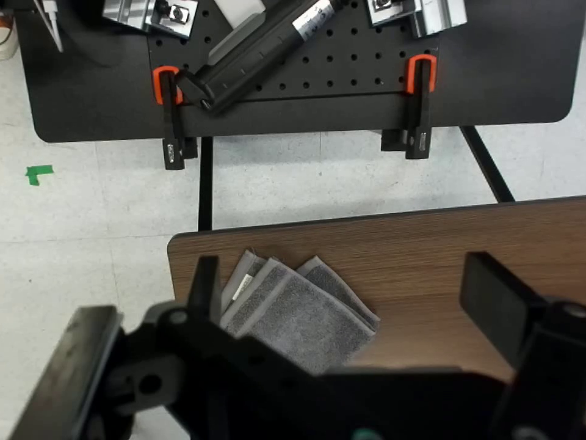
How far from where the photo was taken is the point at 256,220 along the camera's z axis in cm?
131.0

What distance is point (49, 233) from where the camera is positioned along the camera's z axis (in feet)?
4.218

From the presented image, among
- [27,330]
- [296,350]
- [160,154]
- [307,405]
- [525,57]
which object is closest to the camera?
[307,405]

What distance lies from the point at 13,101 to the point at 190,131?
3.110 ft

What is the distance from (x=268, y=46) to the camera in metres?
0.452

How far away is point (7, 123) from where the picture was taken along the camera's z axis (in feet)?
3.907

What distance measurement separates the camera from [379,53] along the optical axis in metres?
0.495

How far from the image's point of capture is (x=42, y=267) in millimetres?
1315

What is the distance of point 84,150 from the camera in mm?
1226

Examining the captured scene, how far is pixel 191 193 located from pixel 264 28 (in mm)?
877

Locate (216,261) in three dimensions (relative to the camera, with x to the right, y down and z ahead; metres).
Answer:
(-0.025, 0.014, 0.144)

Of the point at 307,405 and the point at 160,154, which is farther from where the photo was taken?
the point at 160,154

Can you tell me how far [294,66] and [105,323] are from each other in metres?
0.435

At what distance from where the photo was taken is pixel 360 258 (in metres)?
0.571

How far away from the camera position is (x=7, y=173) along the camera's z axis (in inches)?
48.38

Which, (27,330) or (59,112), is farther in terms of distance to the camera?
(27,330)

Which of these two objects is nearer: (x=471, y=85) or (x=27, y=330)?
(x=471, y=85)

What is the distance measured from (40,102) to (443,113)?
0.459 metres

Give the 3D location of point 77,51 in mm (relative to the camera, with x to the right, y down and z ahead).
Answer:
(-236, -186, 481)

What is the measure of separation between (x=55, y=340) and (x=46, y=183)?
513mm

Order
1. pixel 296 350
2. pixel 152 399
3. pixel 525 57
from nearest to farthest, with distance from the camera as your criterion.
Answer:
1. pixel 152 399
2. pixel 525 57
3. pixel 296 350

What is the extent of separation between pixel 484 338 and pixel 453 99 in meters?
0.319

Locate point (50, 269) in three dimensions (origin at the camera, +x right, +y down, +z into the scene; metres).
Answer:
(-0.733, 0.151, 1.319)
